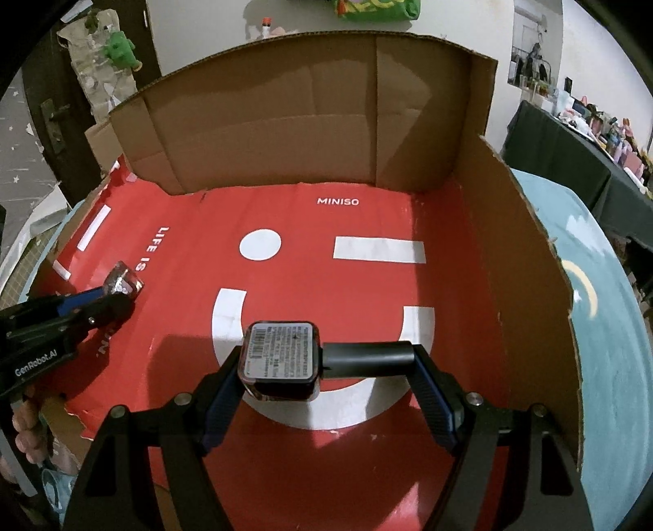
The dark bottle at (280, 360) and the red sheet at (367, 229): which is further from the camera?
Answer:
The red sheet
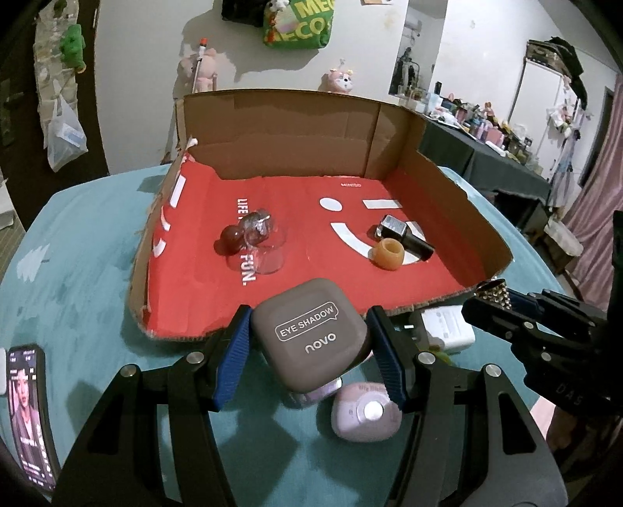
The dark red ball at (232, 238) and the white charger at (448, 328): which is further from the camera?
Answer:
The dark red ball
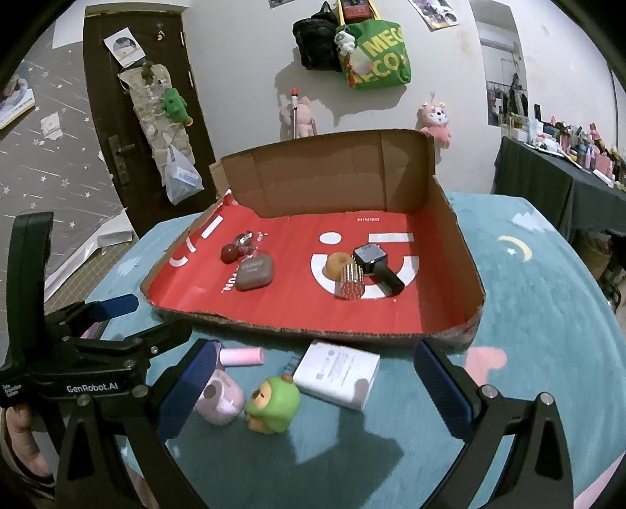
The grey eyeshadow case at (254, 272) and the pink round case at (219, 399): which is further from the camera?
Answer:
The grey eyeshadow case
